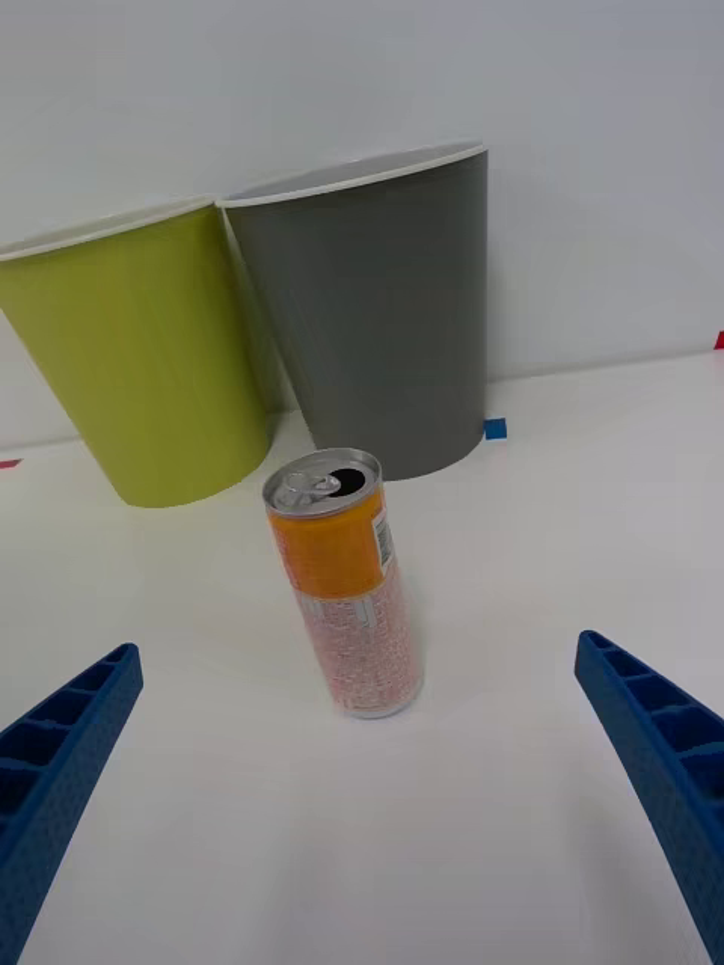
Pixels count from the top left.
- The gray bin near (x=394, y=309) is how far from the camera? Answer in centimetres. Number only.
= 41.1
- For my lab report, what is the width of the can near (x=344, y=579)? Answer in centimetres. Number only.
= 4.8
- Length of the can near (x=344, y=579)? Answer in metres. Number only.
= 0.137
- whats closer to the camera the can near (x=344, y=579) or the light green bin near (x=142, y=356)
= can
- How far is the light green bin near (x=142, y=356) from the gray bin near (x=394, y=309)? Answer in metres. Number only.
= 0.195
